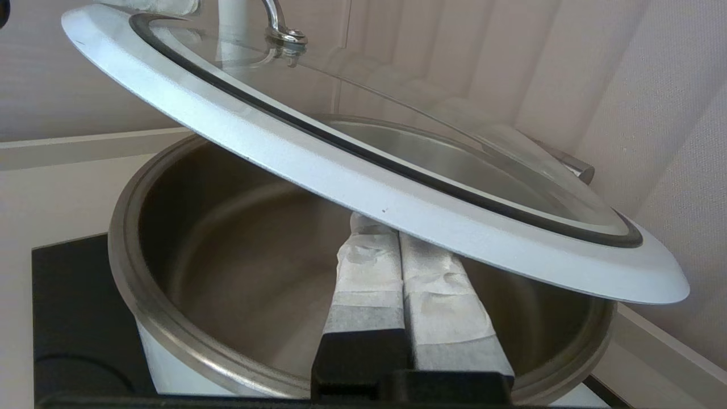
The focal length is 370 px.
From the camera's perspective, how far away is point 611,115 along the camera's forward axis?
345 millimetres

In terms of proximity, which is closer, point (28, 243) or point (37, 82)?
point (28, 243)

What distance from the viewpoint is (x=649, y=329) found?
342mm

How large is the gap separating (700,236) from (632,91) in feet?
0.454

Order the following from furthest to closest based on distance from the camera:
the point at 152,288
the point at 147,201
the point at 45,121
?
the point at 45,121 → the point at 147,201 → the point at 152,288

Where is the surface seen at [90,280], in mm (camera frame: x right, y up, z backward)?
(-233, -63, -306)

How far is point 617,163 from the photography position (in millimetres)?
348

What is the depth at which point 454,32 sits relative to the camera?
0.471 metres

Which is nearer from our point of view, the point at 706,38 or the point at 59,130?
the point at 706,38

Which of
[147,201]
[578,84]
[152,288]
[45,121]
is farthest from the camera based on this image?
[45,121]

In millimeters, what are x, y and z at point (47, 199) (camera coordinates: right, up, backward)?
(-347, 7, -395)

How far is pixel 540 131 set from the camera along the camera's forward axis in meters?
0.402

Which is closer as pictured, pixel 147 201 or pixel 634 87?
pixel 147 201

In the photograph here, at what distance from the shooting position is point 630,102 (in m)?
0.332

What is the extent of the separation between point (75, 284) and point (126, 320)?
2.59 inches

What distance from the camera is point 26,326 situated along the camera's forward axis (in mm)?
264

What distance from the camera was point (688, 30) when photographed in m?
0.294

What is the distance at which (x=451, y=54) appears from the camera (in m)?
0.480

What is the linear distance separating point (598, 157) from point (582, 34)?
122mm

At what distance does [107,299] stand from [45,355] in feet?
0.175

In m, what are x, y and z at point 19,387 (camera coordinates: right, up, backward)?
(-0.218, -0.114, -0.229)

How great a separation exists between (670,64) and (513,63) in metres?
0.149

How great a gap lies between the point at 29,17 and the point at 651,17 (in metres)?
0.646
